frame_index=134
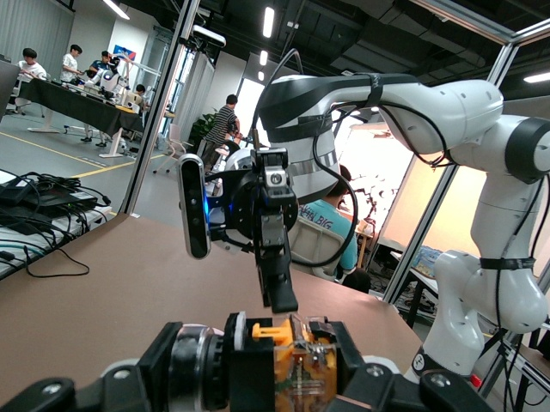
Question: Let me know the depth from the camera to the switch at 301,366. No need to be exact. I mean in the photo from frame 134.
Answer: 12 cm.

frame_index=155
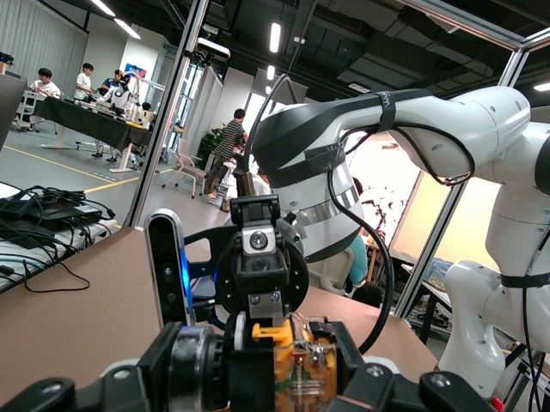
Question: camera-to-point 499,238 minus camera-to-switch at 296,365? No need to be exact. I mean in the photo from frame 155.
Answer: 49 cm.

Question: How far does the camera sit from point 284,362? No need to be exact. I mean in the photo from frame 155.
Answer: 12 cm.

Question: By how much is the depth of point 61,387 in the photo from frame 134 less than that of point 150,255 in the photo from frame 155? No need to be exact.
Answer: 13 cm.

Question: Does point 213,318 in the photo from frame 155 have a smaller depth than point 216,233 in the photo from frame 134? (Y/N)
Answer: Y.

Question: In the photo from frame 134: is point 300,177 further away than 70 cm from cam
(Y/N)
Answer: N.

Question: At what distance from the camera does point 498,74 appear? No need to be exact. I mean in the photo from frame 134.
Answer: 135 cm.

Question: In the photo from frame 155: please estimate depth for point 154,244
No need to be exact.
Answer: 24 cm.

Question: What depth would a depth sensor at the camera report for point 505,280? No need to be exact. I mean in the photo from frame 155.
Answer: 62 cm.

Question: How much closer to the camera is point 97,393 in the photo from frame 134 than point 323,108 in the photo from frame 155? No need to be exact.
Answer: 32 cm.

